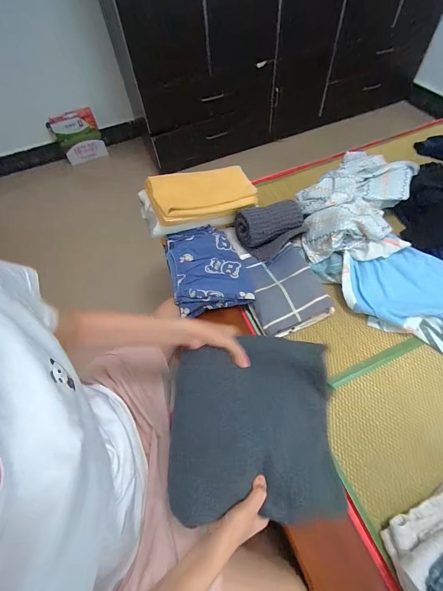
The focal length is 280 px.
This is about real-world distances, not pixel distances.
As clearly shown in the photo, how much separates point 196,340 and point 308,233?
20.27 inches

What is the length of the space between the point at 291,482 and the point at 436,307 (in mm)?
606

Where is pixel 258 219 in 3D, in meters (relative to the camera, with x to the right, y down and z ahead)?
(0.105, -0.219, 0.813)

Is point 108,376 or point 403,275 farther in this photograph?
point 403,275

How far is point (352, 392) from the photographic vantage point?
66.3cm

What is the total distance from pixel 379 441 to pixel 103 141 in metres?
1.954

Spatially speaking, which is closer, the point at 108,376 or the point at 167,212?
the point at 108,376

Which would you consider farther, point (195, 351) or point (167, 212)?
point (167, 212)

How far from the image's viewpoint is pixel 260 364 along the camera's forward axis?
0.484 meters

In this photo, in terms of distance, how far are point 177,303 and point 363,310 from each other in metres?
0.486

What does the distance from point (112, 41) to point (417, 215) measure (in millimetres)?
1512

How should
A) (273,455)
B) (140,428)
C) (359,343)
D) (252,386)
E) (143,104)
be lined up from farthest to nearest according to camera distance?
(143,104) → (359,343) → (140,428) → (252,386) → (273,455)

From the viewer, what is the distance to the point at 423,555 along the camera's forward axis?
17.73 inches

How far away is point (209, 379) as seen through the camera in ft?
1.617

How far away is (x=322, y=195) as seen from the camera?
864 mm

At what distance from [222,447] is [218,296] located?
360mm

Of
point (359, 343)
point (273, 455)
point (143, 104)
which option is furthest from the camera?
point (143, 104)

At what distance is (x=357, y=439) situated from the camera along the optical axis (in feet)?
2.022

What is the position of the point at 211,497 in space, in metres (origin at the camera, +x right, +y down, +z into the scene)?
(-0.015, 0.298, 0.418)

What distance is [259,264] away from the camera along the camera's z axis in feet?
2.704

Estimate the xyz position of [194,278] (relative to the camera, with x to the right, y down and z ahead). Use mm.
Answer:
(-72, -45, 760)

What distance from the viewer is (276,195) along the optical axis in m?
1.093

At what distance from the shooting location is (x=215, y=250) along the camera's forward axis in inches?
32.75
